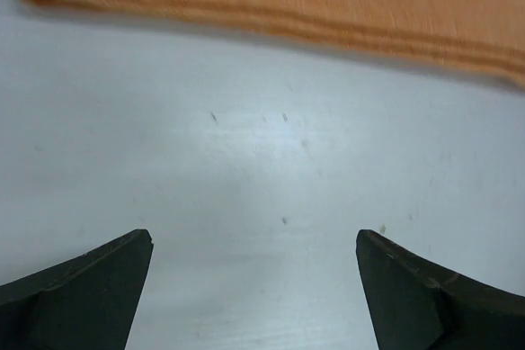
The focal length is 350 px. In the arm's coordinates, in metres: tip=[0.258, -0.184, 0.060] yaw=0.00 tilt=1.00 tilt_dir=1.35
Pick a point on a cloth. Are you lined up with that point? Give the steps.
Cloth: at (482, 25)
Where the gripper would land if it went straight down: (231, 234)
Gap right in the picture ≈ 0.171 m
Gap up in the picture ≈ 0.141 m
Picture right, in the arm's axes = (cos(yaw), sin(yaw)) = (cos(0.00), sin(0.00)) = (1.000, 0.000)
Picture up, in the arm's axes = (-sin(yaw), cos(yaw)) = (0.000, 1.000)
Move = gap right × picture right + gap up × picture up = 0.171 × (1.000, 0.000) + 0.141 × (0.000, 1.000) = (0.171, 0.141) m
New position = tip + move = (0.258, -0.184) + (0.171, 0.141) = (0.429, -0.043) m
Length of the move = √(0.171² + 0.141²) = 0.222 m
Lined up (within 0.02 m)? 0.222 ≥ 0.02, so no
